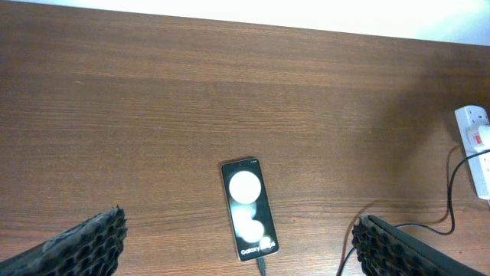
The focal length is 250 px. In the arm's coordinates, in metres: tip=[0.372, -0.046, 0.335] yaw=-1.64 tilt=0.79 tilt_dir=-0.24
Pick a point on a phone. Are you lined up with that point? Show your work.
Phone: pixel (254, 230)
Where the gripper would land if it went straight down: (209, 220)
Error right in the image: about 0.077 m
Error up in the image: about -0.015 m
Image right, in the arm's axes = (cos(yaw), sin(yaw)) = (cos(-1.64), sin(-1.64)) = (-0.069, -0.998)
Image up, in the arm's axes = (-sin(yaw), cos(yaw)) = (0.998, -0.069)
Move = error right * image right + error up * image up = 0.077 * (-0.069, -0.998) + (-0.015) * (0.998, -0.069) = (-0.020, -0.076) m
Goal = tip + move = (0.372, -0.046) + (-0.020, -0.076) = (0.352, -0.122) m
Length of the move = sqrt((-0.020)^2 + (-0.076)^2) = 0.079 m
Lined up (within 0.02 m)? 0.079 >= 0.02, so no
